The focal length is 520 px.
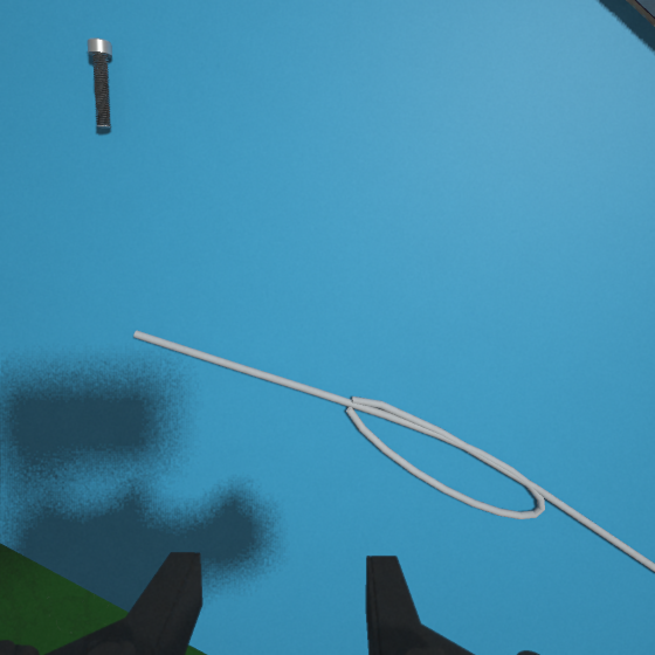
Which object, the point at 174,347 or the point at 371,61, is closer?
the point at 371,61

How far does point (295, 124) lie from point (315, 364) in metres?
0.088

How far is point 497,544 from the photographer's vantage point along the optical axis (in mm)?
214

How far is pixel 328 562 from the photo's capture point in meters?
0.219

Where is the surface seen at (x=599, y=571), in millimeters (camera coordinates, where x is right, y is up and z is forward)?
(113, -101, 215)

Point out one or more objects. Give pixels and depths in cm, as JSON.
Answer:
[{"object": "bolt", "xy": [101, 78], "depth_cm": 17.7}]

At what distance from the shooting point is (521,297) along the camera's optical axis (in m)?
0.192

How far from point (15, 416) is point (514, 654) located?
23.4cm

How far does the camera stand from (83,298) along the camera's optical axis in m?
0.199

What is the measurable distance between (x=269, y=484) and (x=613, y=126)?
0.185 meters

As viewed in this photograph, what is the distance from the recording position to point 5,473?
217 millimetres

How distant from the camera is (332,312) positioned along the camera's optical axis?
0.196 metres

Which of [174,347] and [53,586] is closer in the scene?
[174,347]

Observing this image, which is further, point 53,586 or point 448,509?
point 53,586

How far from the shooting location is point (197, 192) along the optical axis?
7.44 inches

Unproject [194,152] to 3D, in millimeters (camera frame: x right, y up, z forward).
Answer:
(-48, 63, 186)

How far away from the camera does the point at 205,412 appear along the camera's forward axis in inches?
8.15

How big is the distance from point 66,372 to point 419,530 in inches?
6.18
